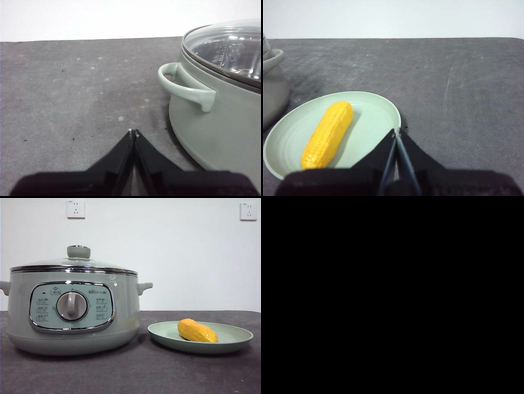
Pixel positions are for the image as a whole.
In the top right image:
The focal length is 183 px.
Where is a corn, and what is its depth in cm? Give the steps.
Pixel: (328, 134)
Edges: (314, 130), (340, 143)
Size in the image = √((340 - 314)² + (143 - 130)²) = 29 px
Actual size ≈ 4.0 cm
Depth = focal length × actual size / size in the image = 183 × 4.0 / 29 = 25.2 cm
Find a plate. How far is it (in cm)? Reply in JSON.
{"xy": [381, 119], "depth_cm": 32.6}
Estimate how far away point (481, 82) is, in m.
0.427
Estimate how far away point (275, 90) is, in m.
0.312
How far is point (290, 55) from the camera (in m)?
0.658
